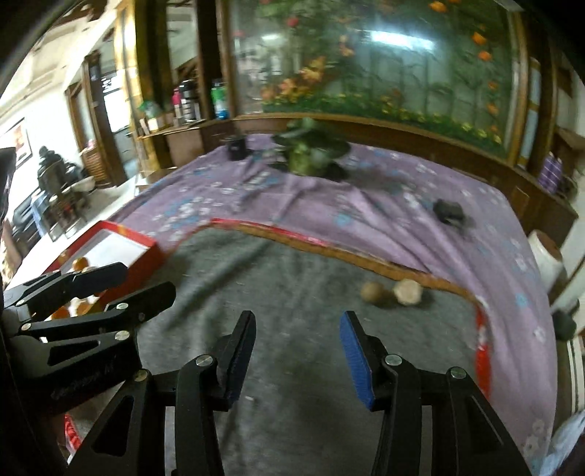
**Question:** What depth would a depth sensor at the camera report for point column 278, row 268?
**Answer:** Point column 278, row 268 sits 9.8 inches from the camera.

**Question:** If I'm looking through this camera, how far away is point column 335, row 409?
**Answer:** From the viewpoint of this photo, point column 335, row 409 is 5.7 inches away.

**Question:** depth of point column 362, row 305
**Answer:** The depth at point column 362, row 305 is 8.3 inches.

